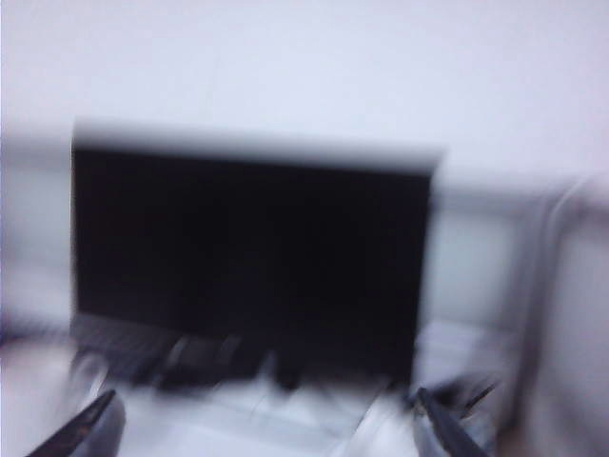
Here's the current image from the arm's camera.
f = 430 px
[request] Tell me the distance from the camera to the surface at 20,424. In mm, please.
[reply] It's about 578 mm away.
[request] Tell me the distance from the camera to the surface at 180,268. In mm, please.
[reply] It's about 647 mm away.
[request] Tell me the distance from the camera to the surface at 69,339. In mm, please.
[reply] It's about 786 mm away.
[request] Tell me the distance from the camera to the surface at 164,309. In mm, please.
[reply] It's about 665 mm away.
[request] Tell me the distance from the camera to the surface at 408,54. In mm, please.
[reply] It's about 730 mm away.
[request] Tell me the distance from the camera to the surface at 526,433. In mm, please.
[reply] It's about 697 mm away.
